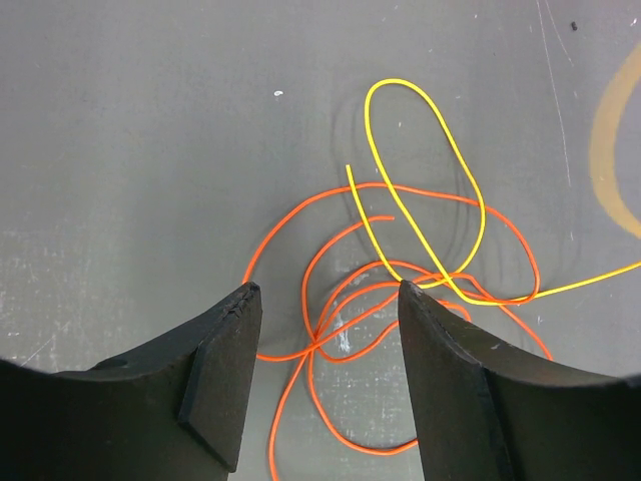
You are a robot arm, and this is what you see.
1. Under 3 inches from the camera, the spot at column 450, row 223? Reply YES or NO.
NO
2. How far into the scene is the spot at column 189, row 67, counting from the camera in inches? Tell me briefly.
The spot at column 189, row 67 sits 6.9 inches from the camera.
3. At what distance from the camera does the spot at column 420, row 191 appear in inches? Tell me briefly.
In camera coordinates, the spot at column 420, row 191 has a depth of 7.9 inches.
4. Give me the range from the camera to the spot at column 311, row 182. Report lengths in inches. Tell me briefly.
The z-distance from the camera to the spot at column 311, row 182 is 7.4 inches.
